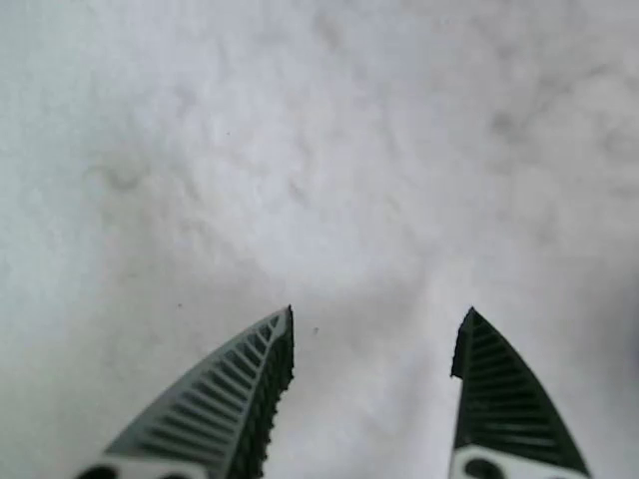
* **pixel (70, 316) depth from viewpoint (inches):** 6.4
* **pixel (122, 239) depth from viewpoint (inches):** 6.2
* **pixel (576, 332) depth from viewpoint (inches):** 4.9
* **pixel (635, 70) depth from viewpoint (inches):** 4.7
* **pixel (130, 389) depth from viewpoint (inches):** 6.2
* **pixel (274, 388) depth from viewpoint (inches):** 4.2
